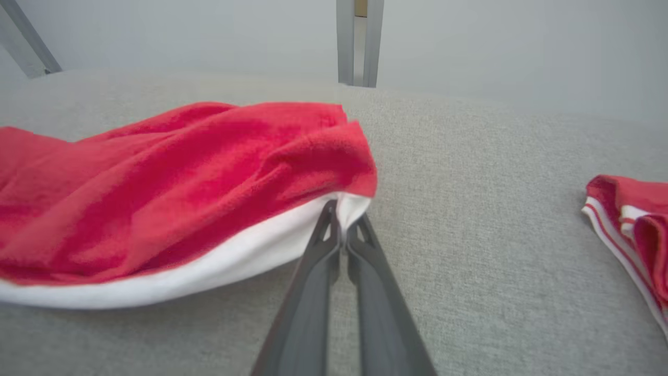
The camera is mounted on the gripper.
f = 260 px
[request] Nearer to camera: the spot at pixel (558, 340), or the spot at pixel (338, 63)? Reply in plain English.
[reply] The closer one is the spot at pixel (558, 340).
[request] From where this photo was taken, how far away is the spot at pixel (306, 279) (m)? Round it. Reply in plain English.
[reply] Somewhere near 0.07 m.
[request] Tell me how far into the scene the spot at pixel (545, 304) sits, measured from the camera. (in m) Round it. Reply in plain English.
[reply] 0.13 m.
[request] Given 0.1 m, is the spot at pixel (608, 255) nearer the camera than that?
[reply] no
